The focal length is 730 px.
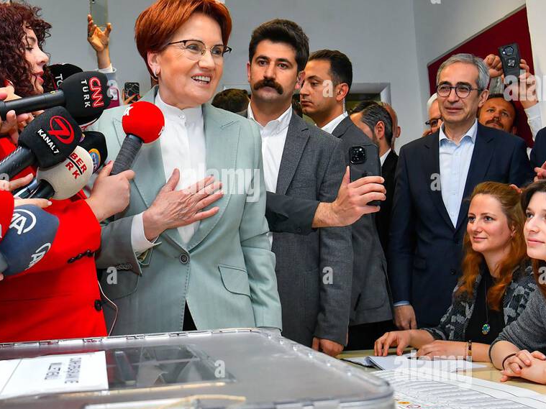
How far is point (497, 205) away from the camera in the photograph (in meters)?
2.57

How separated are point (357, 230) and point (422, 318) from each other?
19.5 inches

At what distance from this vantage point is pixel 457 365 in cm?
205

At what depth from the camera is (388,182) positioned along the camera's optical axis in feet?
11.7

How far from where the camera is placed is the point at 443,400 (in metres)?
1.48

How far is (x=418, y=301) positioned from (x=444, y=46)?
11.2ft

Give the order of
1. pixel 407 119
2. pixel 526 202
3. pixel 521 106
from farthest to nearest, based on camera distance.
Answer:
pixel 407 119, pixel 521 106, pixel 526 202

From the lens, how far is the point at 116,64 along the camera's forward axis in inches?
230

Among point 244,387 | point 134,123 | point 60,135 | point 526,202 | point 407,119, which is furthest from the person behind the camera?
point 407,119

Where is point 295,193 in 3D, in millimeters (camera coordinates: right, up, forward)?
(75, 37, 2525)

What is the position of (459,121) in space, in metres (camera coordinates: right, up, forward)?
(0.81, 0.36, 3.26)

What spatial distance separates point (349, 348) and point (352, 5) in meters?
4.05

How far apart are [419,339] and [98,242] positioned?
1.41 m

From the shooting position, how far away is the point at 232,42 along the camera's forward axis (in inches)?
237

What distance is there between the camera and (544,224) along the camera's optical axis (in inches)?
84.7

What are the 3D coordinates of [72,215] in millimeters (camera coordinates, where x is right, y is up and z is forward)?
(-368, -20, 1322)

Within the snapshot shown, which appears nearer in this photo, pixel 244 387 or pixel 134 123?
pixel 244 387

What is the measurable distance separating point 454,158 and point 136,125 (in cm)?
195

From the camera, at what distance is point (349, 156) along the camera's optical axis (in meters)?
2.86

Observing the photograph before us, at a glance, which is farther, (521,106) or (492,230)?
(521,106)

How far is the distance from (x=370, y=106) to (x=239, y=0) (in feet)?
7.33

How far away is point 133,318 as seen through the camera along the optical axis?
172cm

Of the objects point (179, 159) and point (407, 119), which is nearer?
point (179, 159)
